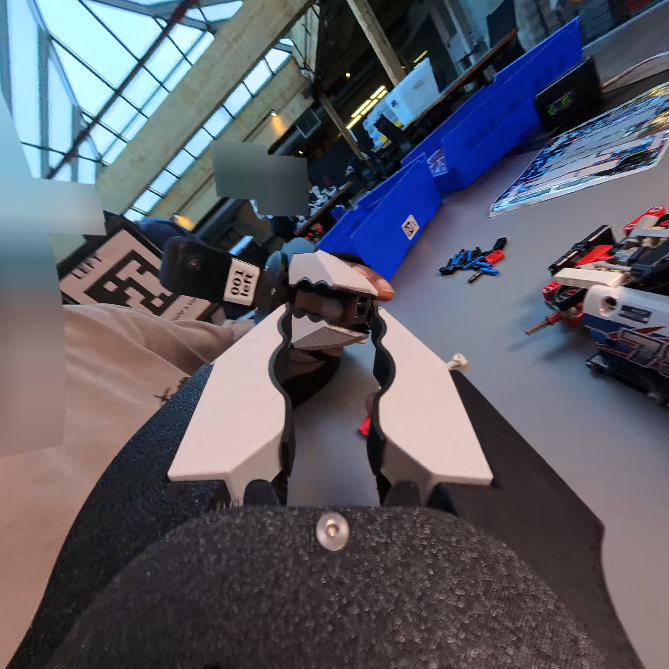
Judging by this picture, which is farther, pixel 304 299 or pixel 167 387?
pixel 167 387

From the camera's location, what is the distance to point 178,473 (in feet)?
0.205

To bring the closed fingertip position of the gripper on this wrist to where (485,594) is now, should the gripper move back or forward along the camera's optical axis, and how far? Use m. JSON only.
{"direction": "back", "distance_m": 0.110}

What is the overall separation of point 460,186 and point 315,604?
2.149 ft

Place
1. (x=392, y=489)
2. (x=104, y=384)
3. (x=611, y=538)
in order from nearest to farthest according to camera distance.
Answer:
(x=392, y=489), (x=611, y=538), (x=104, y=384)

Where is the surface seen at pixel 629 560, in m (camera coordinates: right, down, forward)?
(0.115, 0.088, 0.109)

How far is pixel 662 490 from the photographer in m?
0.116

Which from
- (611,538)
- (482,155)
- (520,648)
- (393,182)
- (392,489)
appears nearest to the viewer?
(520,648)

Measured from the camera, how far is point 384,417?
0.076 meters

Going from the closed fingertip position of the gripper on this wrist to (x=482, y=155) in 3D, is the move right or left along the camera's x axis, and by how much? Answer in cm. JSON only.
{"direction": "right", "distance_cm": 27.6}

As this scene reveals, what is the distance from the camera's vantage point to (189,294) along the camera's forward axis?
9.03 inches

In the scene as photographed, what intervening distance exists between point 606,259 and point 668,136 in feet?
0.711

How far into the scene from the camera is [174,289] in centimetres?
22.0

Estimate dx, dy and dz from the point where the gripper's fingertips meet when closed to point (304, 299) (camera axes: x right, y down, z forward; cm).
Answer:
(-2.6, -1.6, 9.1)

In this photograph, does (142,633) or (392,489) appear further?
(392,489)

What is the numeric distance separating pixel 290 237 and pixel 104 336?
320.1 cm

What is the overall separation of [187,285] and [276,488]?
20.3 cm

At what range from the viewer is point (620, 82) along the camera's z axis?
0.421 m

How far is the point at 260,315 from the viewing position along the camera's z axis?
0.842 ft

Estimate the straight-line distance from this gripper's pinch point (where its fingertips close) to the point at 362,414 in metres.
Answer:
0.162

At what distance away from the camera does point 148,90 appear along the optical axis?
4.885 m

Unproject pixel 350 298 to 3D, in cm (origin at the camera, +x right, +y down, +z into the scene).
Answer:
(1.4, -3.2, 25.1)

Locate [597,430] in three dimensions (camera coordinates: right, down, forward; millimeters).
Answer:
(136, 49, 145)

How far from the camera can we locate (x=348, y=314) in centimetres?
25.5

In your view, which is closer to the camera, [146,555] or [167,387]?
[146,555]

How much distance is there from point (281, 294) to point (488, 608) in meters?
0.220

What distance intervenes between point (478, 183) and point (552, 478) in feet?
1.975
